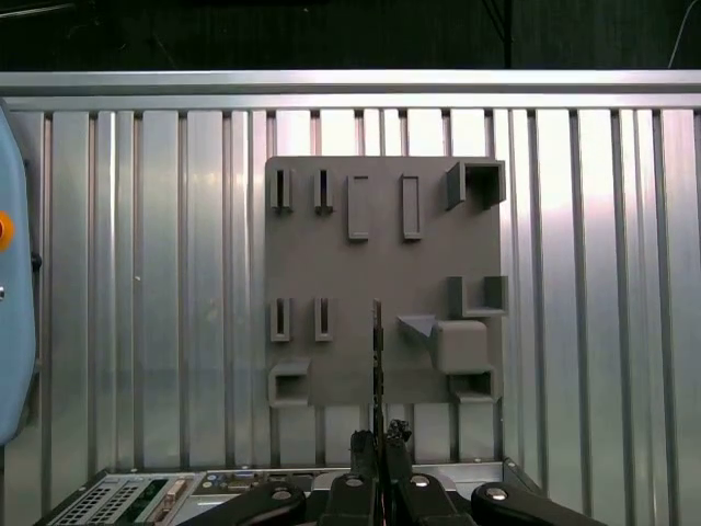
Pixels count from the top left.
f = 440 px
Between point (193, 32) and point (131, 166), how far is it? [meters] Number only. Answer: 0.989
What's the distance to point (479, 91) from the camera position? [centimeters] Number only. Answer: 39.9
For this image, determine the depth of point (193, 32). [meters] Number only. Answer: 1.168
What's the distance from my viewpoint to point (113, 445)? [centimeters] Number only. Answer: 37.2
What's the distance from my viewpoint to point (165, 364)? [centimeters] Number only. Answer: 37.6
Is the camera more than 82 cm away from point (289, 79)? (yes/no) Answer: No.
